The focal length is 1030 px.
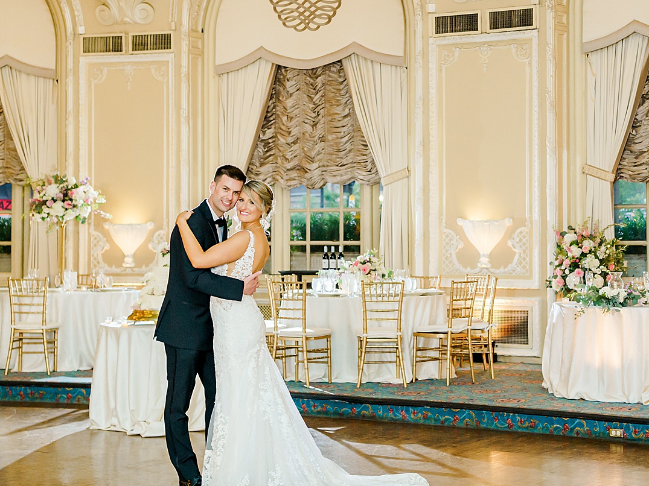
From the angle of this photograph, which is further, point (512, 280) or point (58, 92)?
point (58, 92)

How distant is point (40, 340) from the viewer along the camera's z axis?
10.3 metres

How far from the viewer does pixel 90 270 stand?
473 inches

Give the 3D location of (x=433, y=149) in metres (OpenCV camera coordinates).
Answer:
(1.14, -0.98, 10.74)

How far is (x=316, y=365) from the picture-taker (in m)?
9.28

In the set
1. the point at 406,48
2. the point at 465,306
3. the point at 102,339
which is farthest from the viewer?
the point at 406,48

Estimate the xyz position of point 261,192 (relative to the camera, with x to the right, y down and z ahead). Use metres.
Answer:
(-0.31, -0.25, 5.15)

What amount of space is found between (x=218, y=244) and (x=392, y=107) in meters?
6.37

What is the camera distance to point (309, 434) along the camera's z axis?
5118 mm

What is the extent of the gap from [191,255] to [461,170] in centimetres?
590

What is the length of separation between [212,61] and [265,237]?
7058 millimetres

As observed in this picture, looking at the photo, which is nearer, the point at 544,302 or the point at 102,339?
the point at 102,339

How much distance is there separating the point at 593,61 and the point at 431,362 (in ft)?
12.0

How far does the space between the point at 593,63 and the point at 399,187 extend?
8.07 ft

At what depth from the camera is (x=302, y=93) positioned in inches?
460

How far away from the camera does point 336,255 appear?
1158 cm

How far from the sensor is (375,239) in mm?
11558

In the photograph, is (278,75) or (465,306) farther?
(278,75)

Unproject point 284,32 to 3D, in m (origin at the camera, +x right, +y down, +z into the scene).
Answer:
(-0.46, -2.39, 11.67)

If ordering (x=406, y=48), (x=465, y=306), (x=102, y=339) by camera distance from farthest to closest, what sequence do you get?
(x=406, y=48) → (x=465, y=306) → (x=102, y=339)

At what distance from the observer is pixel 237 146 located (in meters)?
11.8

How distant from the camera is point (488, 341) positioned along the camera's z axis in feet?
31.0

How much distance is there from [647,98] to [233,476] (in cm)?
694
